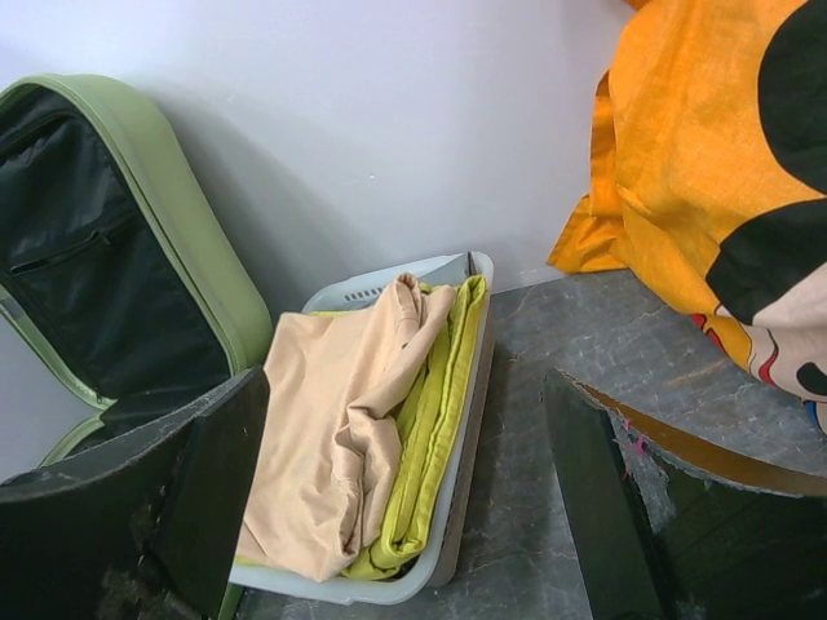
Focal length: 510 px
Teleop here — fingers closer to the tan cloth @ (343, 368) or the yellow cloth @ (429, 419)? The yellow cloth
